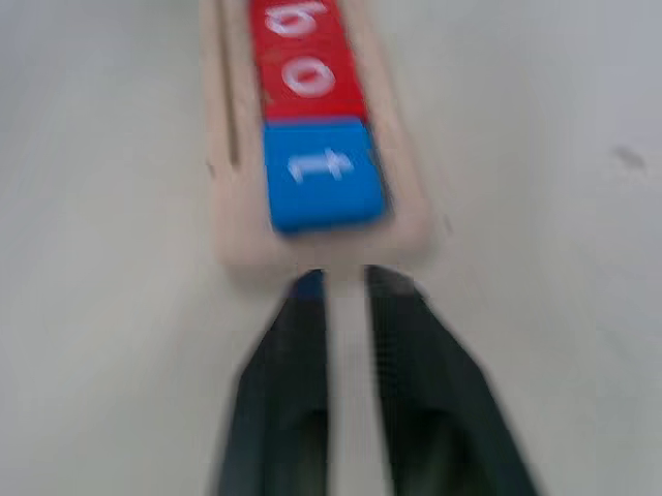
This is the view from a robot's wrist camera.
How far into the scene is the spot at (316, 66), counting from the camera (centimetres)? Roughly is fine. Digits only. 14
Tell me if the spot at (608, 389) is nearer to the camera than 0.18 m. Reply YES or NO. YES
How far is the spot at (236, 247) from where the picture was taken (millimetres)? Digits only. 118
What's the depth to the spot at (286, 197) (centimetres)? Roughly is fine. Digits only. 11
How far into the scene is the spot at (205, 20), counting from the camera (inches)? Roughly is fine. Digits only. 6
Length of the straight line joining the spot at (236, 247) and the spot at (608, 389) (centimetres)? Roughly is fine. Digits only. 11
